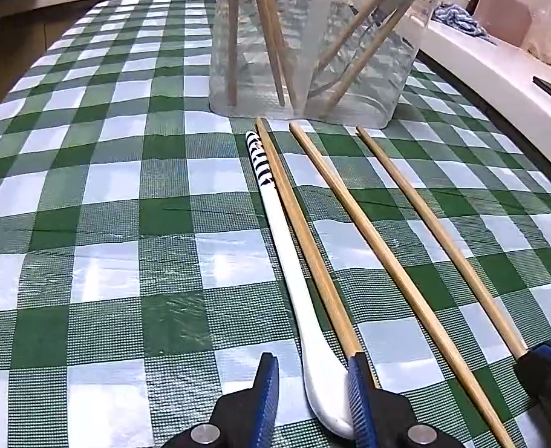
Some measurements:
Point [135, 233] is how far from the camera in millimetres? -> 166 millimetres
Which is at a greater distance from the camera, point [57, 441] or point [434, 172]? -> point [434, 172]
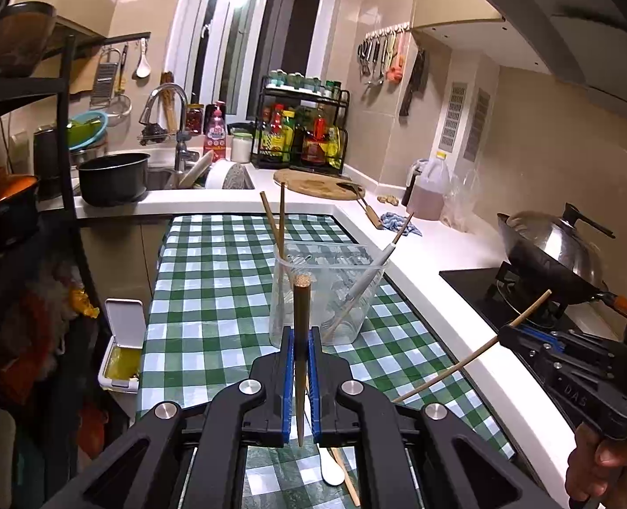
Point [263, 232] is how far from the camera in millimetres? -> 708 millimetres
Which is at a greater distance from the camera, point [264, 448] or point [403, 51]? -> point [403, 51]
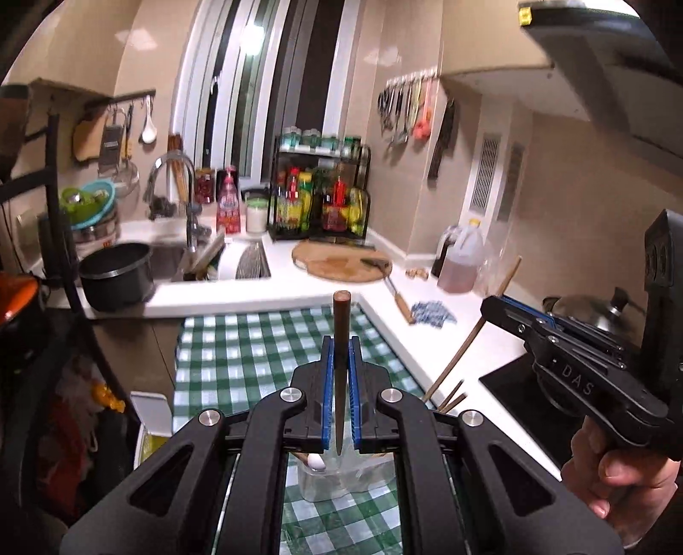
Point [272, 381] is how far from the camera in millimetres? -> 479 millimetres
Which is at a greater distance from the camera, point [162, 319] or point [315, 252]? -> point [315, 252]
